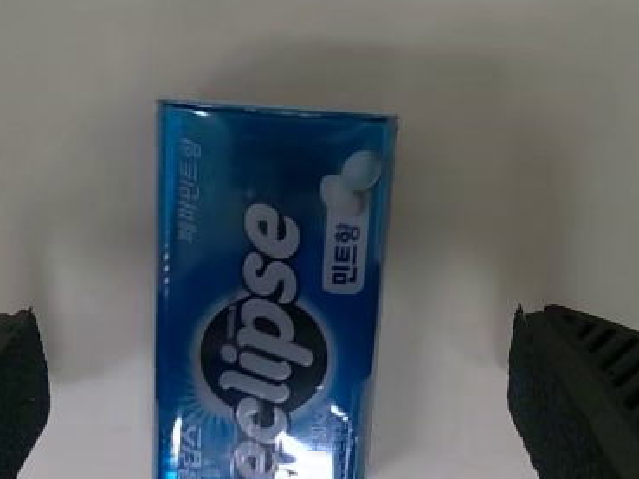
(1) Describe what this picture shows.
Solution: A blue Eclipse mint package with Korean text lies on a plain pale surface, with dark gripper fingers at the left and right edges.
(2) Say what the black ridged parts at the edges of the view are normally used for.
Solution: They are gripper fingers, used for grasping and holding objects.
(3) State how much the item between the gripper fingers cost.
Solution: Can't tell from the photo.
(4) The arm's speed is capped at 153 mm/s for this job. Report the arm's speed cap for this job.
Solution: The arm's speed cap is 153 mm/s.
(5) how far apart the point at (589, 218) and the blue box @ (274, 301)
Measure in centimetres. Number only.
Solution: 6.5
